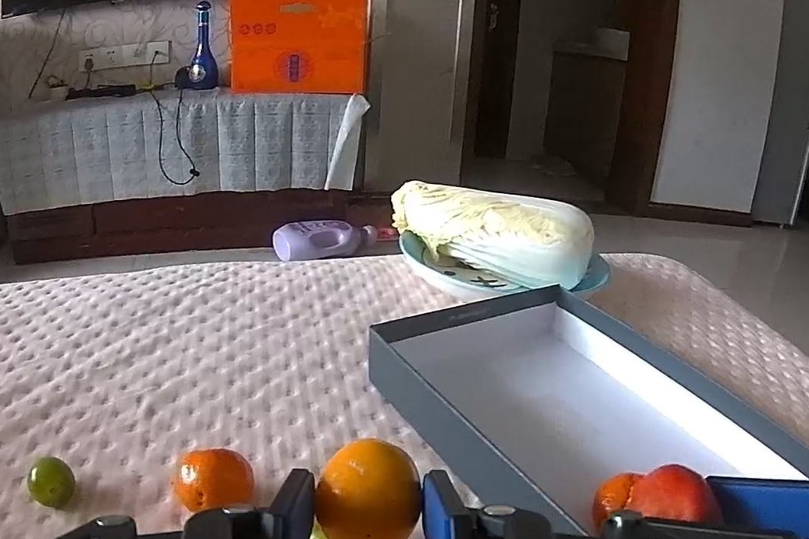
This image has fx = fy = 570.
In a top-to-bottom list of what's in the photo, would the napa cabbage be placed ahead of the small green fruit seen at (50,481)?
yes
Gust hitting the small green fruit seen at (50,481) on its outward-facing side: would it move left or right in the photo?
right
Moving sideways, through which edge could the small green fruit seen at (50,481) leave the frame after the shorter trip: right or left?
left
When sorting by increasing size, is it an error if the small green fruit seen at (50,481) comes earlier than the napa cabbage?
no
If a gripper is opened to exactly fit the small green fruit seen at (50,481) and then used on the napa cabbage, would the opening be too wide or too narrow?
too narrow
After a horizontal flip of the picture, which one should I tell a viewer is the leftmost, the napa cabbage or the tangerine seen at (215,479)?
the napa cabbage
